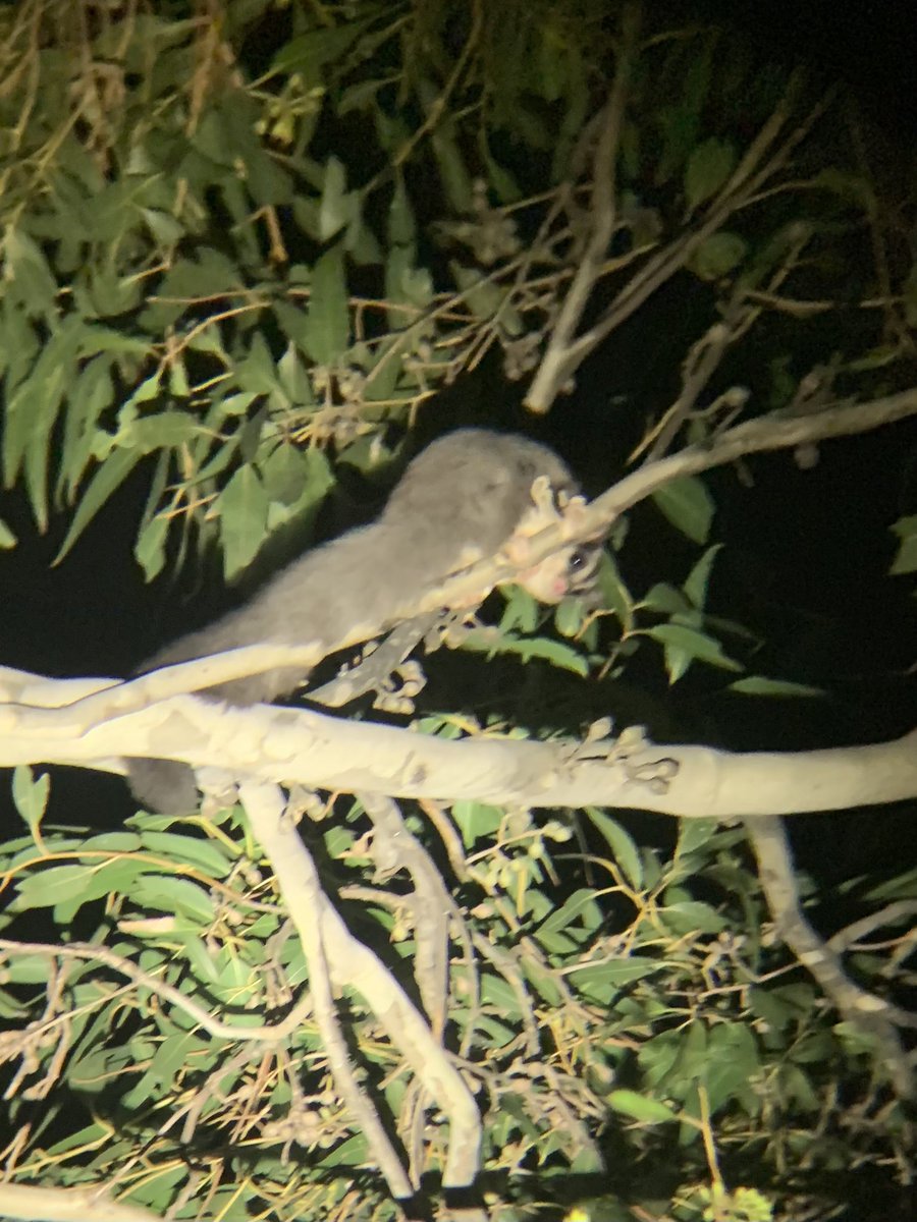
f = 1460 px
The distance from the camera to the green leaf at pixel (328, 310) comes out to 83.7 centimeters.
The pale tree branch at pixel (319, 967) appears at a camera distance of 79.6 centimeters.
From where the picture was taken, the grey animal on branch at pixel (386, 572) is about 86.4 centimeters away.
